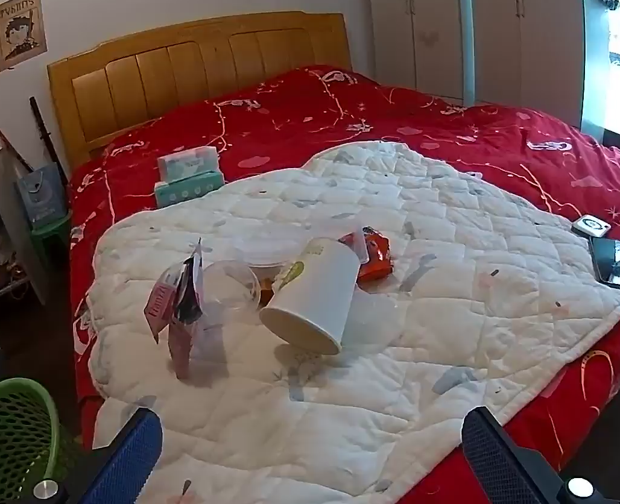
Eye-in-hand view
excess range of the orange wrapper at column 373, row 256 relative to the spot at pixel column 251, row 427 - 16.0 centimeters
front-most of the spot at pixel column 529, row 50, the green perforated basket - The green perforated basket
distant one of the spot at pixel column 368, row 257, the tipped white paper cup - The spot at pixel column 368, row 257
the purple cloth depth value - No purple cloth in this image
